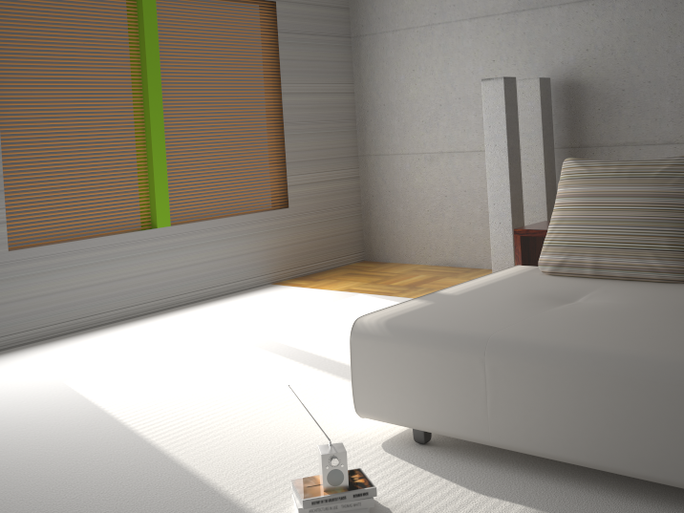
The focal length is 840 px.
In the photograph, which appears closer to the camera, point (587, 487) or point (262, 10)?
point (587, 487)

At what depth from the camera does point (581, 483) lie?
127 inches

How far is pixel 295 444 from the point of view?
378 centimetres

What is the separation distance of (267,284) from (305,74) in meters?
2.02

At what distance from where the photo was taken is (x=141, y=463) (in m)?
3.67

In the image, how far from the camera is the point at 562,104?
7.15 m

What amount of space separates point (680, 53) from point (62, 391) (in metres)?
5.06

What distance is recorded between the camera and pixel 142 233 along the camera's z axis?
664cm

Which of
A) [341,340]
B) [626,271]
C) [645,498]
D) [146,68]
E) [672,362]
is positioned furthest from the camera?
[146,68]

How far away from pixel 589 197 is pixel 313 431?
73.1 inches

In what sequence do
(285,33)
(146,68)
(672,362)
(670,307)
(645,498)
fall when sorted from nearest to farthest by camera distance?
(672,362), (645,498), (670,307), (146,68), (285,33)

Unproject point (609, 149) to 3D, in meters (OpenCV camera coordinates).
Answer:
(2.21, -0.88, 6.95)

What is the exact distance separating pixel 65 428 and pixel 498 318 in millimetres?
2137

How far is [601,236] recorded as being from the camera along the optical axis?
4301mm

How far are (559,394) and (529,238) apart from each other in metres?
1.99

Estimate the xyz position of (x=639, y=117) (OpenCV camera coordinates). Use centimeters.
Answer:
(240, -111, 675)

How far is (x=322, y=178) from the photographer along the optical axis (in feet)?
27.0

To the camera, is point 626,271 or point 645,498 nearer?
point 645,498

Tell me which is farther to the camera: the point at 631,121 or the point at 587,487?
the point at 631,121

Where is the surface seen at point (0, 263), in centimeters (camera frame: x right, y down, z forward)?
(-232, 4, 576)

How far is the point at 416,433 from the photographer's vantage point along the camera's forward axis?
3.69 m

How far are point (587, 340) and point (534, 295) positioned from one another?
86 cm

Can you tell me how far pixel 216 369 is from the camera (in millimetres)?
5053
